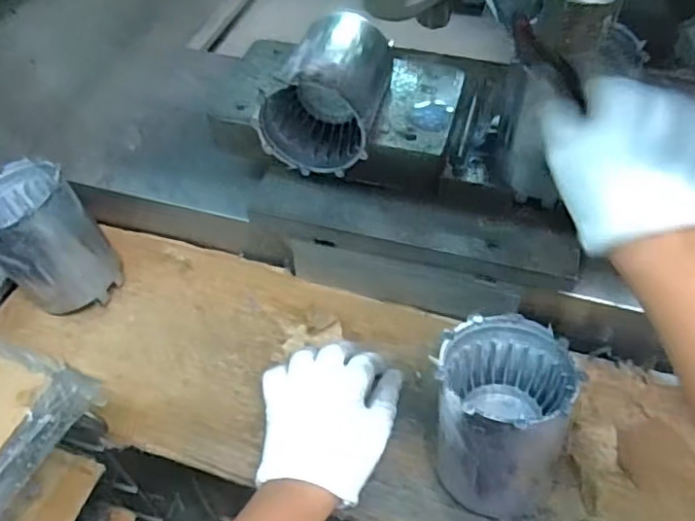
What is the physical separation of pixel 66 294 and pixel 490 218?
1.270 ft

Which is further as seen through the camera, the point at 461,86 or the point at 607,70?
the point at 461,86

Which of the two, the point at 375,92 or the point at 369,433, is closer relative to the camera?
the point at 369,433

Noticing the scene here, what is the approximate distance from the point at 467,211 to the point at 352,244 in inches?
4.07

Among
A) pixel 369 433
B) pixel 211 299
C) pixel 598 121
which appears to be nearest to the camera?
pixel 598 121

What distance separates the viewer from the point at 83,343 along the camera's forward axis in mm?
564

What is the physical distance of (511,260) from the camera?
50.7 cm

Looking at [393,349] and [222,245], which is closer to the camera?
[393,349]

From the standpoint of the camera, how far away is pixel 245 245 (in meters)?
0.625

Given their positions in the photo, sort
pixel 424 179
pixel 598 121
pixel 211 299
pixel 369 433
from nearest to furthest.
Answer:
pixel 598 121
pixel 369 433
pixel 424 179
pixel 211 299

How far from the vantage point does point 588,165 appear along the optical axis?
12.79 inches

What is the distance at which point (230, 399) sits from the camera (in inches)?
20.83

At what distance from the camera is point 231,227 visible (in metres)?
0.626

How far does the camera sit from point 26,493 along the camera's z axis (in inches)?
19.56

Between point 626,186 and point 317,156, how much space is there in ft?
0.963

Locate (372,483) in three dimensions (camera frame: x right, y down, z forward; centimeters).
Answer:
(2.0, 17.3, 47.9)

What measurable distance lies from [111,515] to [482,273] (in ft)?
1.386

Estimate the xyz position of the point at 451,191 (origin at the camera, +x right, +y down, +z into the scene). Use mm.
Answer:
(90, -59, 530)

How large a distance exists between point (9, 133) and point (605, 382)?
0.616 metres

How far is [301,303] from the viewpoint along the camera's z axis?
1.924 feet

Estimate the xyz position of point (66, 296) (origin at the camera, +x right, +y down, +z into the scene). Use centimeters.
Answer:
(-25.8, 3.4, 56.8)

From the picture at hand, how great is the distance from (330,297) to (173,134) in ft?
0.832

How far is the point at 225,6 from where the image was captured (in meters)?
0.943
